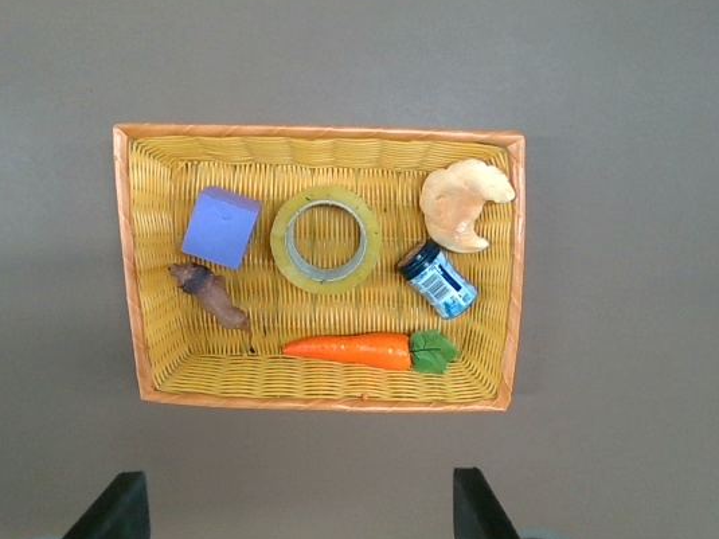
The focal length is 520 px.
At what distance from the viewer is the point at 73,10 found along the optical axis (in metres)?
0.528

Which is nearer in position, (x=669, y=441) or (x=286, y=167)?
(x=286, y=167)

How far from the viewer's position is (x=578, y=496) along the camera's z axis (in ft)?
2.117

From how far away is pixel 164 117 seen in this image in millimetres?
550

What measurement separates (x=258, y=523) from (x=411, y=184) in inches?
17.93

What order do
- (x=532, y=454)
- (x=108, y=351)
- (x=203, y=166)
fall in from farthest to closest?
1. (x=532, y=454)
2. (x=108, y=351)
3. (x=203, y=166)

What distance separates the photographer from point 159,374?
0.542m

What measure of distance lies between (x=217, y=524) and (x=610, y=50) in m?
0.708

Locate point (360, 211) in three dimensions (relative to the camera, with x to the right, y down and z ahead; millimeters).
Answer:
(1, -57, 523)

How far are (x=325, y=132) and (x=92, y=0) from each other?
0.940ft

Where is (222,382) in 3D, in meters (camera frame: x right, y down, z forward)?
(-0.149, 0.123, 0.554)

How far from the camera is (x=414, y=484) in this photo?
2.081ft

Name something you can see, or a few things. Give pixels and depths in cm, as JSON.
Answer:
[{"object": "tape", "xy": [325, 238], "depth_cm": 57.6}]

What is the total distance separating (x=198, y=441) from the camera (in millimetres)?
615

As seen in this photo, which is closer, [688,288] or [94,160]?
[94,160]

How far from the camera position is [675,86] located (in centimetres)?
56.4

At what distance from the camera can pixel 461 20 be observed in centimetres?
54.5

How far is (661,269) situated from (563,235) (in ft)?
0.396
